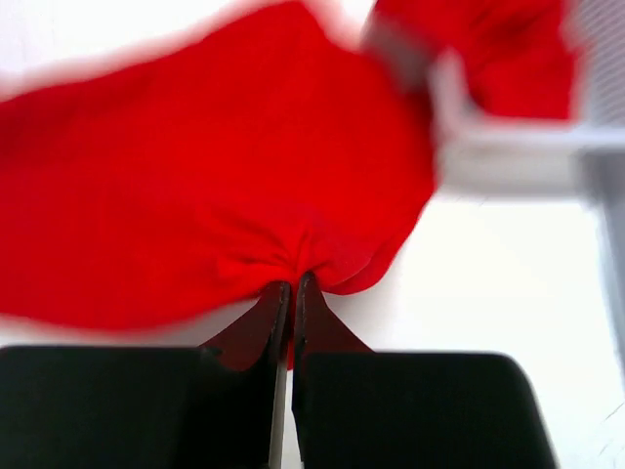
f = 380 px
Of the two, the surface at <229, 91> and the surface at <33, 263>, the one nearest the camera is the surface at <33, 263>.
The estimated depth of the surface at <242, 162> from the camera is 14.5 inches.
Of the surface at <62, 172> and the surface at <57, 25>, the shallower in depth is the surface at <62, 172>.
The camera sees the surface at <128, 318> at a depth of 12.6 inches.
The camera depth at the surface at <61, 155> is 13.8 inches.
The direct distance between the surface at <128, 318> and the surface at <242, 162> works out to 6.8 inches.
